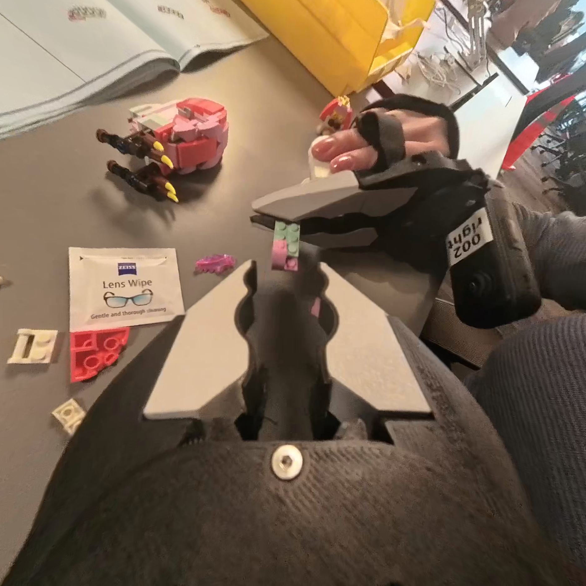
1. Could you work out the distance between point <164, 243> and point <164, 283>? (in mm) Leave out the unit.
31
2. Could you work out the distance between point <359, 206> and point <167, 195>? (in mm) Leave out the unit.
132
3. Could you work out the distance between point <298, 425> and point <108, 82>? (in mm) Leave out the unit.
282
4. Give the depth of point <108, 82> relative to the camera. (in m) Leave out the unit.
0.18
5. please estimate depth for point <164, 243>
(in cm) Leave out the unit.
17
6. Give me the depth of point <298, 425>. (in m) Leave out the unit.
0.17
